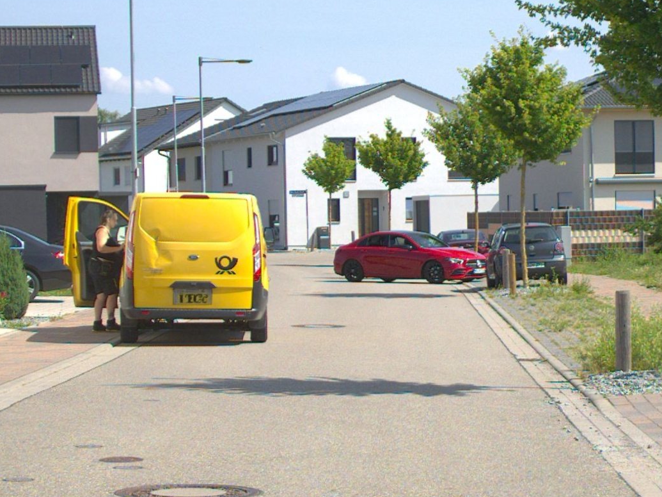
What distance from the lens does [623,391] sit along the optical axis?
2016 cm

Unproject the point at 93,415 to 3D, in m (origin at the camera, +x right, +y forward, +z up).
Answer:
(-1.95, 18.08, -1.36)

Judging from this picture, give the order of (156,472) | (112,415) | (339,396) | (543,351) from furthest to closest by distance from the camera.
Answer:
1. (543,351)
2. (339,396)
3. (112,415)
4. (156,472)

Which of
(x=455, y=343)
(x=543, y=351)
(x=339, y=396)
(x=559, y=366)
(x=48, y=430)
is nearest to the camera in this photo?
(x=48, y=430)

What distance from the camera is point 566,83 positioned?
150ft

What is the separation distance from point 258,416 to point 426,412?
143 cm

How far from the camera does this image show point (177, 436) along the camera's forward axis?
53.8 feet

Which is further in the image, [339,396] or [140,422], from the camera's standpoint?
[339,396]

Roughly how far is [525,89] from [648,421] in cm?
2830

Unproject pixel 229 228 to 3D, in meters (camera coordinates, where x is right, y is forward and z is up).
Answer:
(-1.31, 28.59, 0.26)

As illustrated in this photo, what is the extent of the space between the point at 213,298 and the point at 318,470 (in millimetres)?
14435

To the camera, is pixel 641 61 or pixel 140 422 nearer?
pixel 140 422

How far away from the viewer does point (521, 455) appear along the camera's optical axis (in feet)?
49.4

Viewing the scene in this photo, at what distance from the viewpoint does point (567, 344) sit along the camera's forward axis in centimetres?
2842

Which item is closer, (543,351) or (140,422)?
(140,422)

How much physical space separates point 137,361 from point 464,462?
1139 centimetres

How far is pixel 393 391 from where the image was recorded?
20.7 m

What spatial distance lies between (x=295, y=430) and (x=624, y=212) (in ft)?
173

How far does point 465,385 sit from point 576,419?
364 cm

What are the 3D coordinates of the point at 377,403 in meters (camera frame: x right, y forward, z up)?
(0.41, 19.54, -1.37)

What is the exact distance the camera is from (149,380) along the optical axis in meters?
22.1

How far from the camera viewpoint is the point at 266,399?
777 inches

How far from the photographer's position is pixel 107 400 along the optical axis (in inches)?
768
